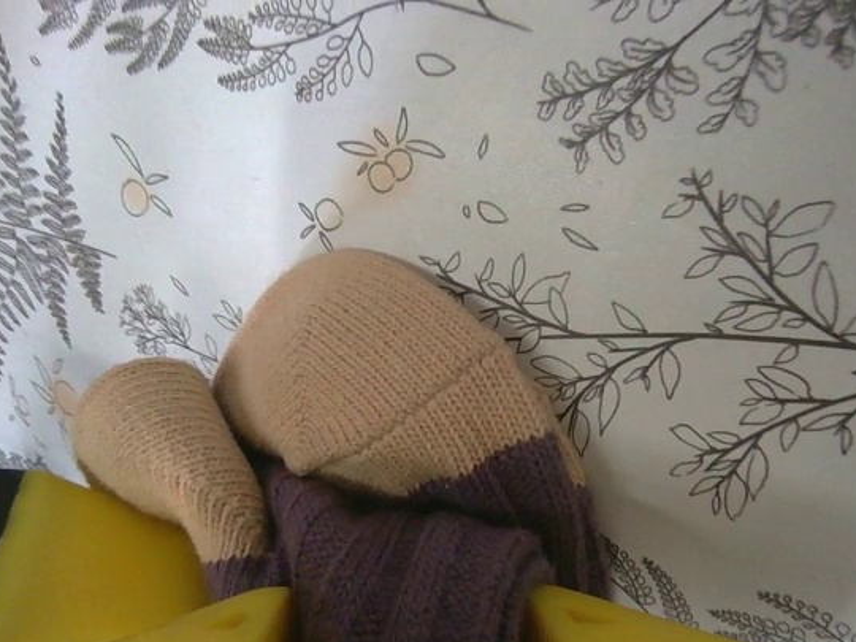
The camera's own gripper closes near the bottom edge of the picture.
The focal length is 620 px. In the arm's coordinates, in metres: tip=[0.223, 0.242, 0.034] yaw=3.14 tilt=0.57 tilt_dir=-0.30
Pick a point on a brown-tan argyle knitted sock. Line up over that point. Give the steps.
Brown-tan argyle knitted sock: pixel (152, 439)
Going straight down, the gripper lands at: (407, 615)
Gap right in the picture ~ -0.043 m
Gap up in the picture ~ 0.023 m
Picture right, in the arm's axes = (cos(yaw), sin(yaw)) = (cos(3.14), sin(3.14)) = (-1.000, 0.002)
Picture up, in the arm's axes = (-sin(yaw), cos(yaw)) = (-0.002, -1.000)
Move = gap right * picture right + gap up * picture up = -0.043 * (-1.000, 0.002) + 0.023 * (-0.002, -1.000) = (0.043, -0.023) m
Target = tip + move = (0.223, 0.242) + (0.043, -0.023) = (0.266, 0.219) m
Length of the move = sqrt(0.043**2 + (-0.023)**2) = 0.049 m
Lined up to begin with (within 0.02 m)? 0.049 >= 0.02, so no
